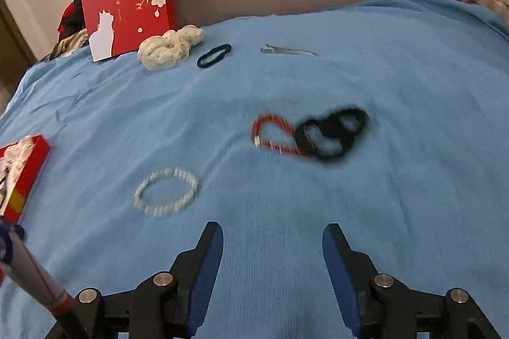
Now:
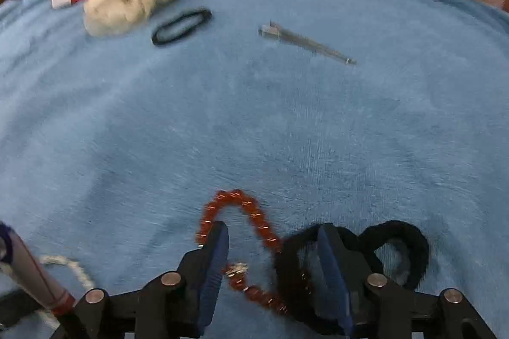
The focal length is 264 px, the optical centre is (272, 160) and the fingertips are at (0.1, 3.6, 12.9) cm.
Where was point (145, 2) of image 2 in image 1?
[185, 45]
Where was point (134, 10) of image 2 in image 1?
[178, 51]
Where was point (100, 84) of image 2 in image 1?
[171, 91]
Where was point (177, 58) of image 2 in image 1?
[218, 71]
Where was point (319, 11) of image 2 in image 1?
[295, 33]
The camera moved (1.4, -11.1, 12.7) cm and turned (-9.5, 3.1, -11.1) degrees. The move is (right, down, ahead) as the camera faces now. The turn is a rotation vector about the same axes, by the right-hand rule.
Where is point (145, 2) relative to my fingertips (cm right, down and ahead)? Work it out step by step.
Same point in image 1: (185, 45)
Lens distortion: too large to triangulate
Depth by eye ≈ 21.5 cm
Right of the camera ≈ -13.2 cm
Down from the camera ≈ -16.5 cm
Offset = (right, down, depth) - fingertips = (-13.2, -16.5, 21.5) - (0.1, 3.6, 12.9) = (-13.3, -20.1, 8.6) cm
Between the fingers? no
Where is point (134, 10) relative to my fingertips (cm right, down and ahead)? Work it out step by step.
Same point in image 1: (178, 51)
Lens distortion: too large to triangulate
Depth by eye ≈ 21.6 cm
Right of the camera ≈ -14.5 cm
Down from the camera ≈ -15.7 cm
Offset = (right, down, depth) - fingertips = (-14.5, -15.7, 21.6) - (0.1, 3.6, 12.9) = (-14.6, -19.3, 8.7) cm
Between the fingers? no
